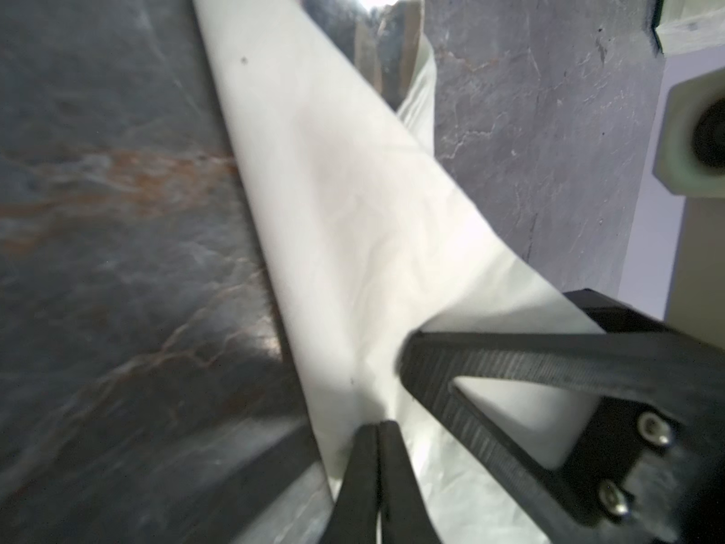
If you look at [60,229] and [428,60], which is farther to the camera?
[428,60]

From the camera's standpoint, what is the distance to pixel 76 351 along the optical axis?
54 mm

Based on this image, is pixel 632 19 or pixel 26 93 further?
pixel 632 19

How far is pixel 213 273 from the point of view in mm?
65

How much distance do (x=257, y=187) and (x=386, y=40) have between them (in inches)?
2.09

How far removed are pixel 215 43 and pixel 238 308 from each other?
4.8 centimetres

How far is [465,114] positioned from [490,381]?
88 mm

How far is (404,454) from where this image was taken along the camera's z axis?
7.8 cm

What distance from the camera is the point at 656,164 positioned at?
0.328ft

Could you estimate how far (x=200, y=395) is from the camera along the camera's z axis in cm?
6.9

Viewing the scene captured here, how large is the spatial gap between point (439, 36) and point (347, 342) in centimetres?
9.3

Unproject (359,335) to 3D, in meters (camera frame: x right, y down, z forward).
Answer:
(-0.001, 0.017, 0.087)

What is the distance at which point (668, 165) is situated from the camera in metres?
0.096

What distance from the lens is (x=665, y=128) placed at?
96 mm

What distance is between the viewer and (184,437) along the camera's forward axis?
69 millimetres

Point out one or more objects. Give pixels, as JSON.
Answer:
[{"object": "white paper", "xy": [356, 212]}]

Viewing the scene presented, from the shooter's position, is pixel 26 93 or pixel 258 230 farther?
pixel 258 230

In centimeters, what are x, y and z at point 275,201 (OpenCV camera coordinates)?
(-1.9, -1.5, 6.9)
